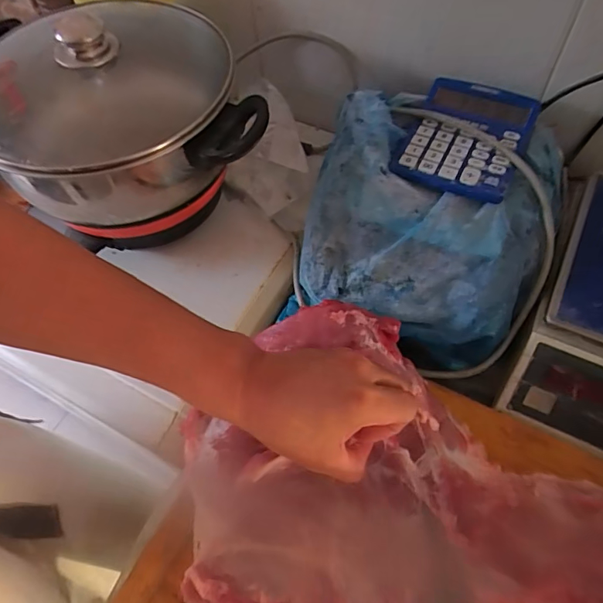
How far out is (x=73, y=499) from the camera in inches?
19.79

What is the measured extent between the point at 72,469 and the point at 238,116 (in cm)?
43.2

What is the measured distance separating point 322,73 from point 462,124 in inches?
11.16

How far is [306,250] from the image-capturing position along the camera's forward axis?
534mm

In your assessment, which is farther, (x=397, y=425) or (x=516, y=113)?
(x=516, y=113)

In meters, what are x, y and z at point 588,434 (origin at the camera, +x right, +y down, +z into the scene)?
(0.292, 0.135, 0.476)

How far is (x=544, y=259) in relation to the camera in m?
0.479

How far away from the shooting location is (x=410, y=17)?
0.645 metres

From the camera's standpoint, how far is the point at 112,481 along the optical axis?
0.546 metres

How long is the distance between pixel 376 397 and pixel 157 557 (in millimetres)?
267

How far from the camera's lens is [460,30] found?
2.171 ft

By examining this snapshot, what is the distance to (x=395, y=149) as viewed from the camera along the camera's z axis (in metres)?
0.507

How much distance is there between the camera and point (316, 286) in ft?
1.733

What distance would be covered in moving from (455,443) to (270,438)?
178 mm

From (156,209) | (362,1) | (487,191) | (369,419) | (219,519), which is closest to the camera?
(369,419)

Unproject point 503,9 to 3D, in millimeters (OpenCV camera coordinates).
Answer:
(266, -385, 617)

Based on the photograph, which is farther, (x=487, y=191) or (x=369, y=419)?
(x=487, y=191)

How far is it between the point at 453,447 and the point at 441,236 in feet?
0.681

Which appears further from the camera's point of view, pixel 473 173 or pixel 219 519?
pixel 473 173

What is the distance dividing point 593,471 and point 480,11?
0.578 metres

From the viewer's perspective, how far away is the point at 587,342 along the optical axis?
455mm

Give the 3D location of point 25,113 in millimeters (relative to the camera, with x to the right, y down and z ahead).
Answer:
(-266, -181, 451)

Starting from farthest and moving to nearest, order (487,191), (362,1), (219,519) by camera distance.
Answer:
1. (362,1)
2. (487,191)
3. (219,519)
